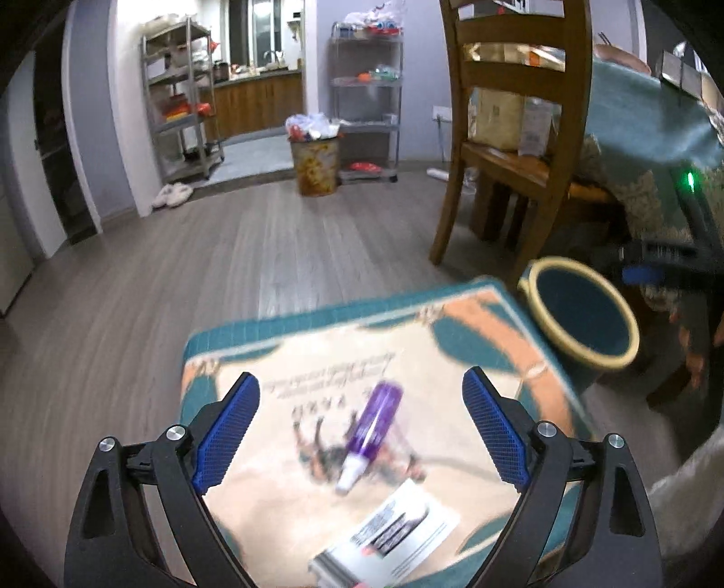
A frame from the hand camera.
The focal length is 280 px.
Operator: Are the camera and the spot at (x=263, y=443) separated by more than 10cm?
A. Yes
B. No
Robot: A
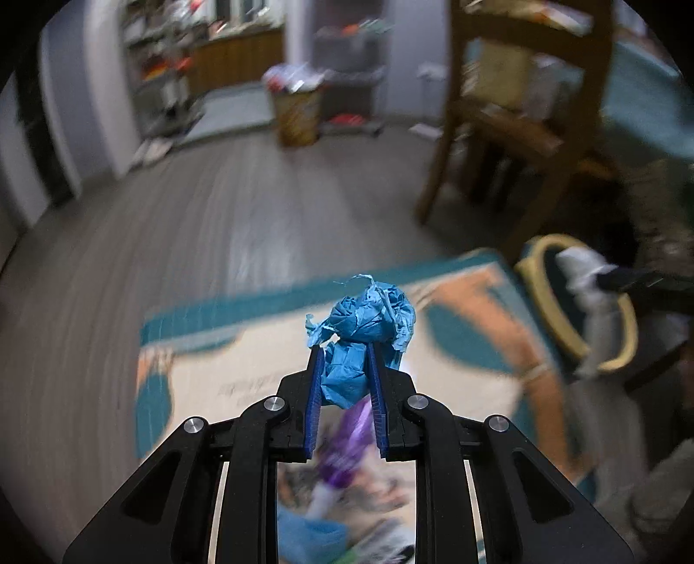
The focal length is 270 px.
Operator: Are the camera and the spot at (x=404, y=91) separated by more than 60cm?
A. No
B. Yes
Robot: B
